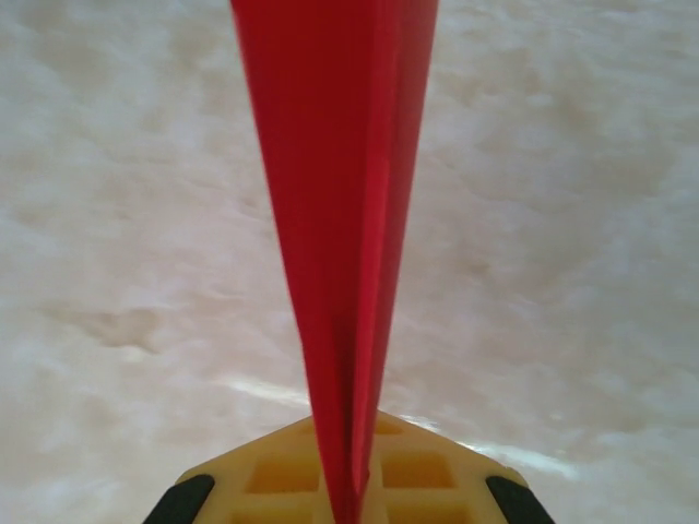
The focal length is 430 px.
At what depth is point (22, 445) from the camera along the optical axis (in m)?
0.247

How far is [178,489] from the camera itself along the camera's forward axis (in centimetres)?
6.0

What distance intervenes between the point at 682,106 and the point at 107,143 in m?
0.404

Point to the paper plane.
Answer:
[338,218]

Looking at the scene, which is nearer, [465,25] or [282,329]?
[282,329]

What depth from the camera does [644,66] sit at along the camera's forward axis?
0.306 m

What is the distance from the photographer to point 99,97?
1.026 feet

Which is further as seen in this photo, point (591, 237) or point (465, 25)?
point (465, 25)

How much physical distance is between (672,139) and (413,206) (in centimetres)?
18.5

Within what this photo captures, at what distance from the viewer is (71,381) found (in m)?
0.257

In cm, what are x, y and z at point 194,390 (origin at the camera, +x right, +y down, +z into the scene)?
(-9.1, 7.3, 25.2)

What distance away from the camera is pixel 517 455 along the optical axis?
23.7 cm

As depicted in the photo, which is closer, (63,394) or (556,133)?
(63,394)

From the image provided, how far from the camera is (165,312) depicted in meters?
0.266

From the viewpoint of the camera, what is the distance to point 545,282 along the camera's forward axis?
0.866 ft

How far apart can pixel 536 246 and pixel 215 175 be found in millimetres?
216

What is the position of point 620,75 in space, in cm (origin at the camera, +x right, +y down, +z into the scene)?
(19.4, -13.7, 30.4)
